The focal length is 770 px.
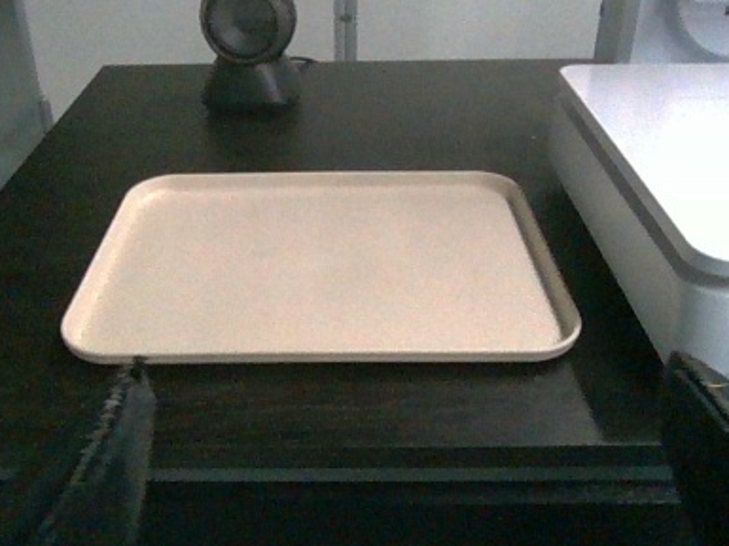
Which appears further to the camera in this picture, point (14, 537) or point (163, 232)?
point (163, 232)

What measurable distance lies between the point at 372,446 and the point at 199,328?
0.441 ft

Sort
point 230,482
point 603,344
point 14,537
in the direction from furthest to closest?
point 603,344 > point 230,482 > point 14,537

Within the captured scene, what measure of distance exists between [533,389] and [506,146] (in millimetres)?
311

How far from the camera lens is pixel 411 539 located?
397 millimetres

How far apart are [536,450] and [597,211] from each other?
0.584 feet

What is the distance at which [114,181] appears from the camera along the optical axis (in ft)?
2.020

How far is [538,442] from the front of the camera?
38.2 centimetres

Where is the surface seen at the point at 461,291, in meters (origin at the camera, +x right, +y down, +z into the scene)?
(0.061, 0.010, 0.483)

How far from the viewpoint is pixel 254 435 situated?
15.21 inches

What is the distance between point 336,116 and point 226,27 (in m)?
0.134

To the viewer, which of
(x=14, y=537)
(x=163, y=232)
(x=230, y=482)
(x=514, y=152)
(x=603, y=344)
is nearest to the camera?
(x=14, y=537)

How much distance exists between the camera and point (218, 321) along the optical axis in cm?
45.8

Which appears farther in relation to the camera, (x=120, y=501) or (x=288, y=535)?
(x=288, y=535)

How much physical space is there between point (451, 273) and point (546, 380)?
0.355 ft

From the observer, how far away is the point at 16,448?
37.7cm

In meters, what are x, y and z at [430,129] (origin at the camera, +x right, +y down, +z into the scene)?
(0.061, -0.133, 0.699)

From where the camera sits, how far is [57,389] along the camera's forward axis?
0.410 metres

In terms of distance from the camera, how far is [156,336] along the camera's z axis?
1.457 ft

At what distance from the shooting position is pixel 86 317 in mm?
456

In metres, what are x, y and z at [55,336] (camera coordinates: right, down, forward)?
(-0.183, 0.037, 0.447)

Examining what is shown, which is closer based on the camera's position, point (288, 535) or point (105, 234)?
point (288, 535)

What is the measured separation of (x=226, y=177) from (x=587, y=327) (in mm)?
302
